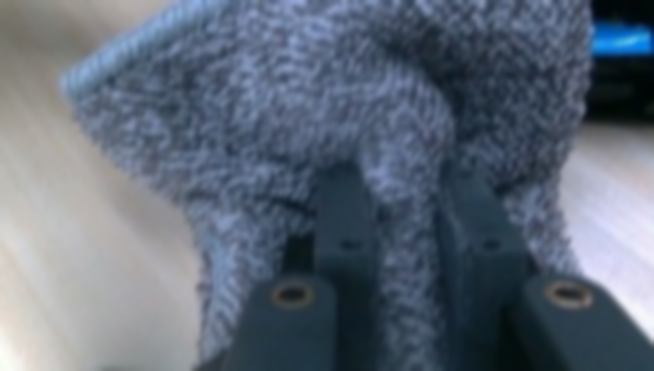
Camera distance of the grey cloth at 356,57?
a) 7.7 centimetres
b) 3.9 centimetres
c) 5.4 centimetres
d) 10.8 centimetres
a
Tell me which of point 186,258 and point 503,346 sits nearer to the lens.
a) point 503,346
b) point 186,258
a
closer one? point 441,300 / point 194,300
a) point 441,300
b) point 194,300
a
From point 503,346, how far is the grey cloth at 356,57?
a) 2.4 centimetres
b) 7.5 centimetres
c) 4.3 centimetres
c
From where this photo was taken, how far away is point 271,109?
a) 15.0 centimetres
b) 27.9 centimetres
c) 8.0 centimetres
c
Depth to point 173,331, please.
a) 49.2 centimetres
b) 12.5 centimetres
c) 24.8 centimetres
b
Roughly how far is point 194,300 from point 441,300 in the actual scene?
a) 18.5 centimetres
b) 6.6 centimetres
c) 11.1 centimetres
b
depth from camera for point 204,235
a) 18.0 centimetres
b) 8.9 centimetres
b
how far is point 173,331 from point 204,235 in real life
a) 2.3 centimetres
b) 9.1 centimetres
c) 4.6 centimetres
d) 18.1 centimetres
c
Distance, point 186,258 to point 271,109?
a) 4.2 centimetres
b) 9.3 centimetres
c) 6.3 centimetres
c
